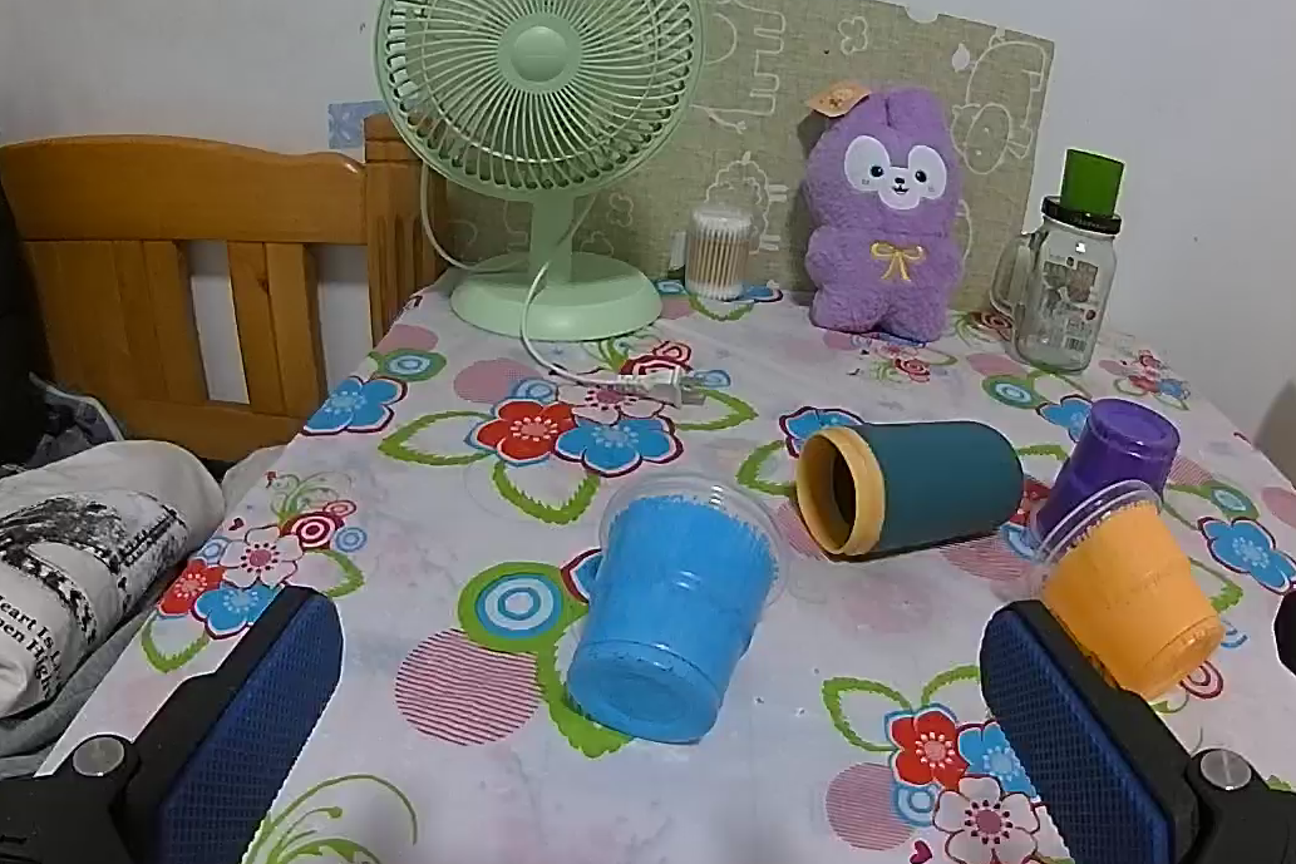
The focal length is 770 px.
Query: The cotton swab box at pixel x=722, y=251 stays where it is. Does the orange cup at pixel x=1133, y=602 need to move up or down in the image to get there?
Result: up
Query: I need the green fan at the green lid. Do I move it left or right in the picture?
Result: right
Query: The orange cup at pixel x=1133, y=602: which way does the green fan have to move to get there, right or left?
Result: right
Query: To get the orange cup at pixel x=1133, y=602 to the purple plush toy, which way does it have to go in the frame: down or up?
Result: up
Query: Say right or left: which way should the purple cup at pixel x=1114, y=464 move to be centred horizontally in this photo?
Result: left
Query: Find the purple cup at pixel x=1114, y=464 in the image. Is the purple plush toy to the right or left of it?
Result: left
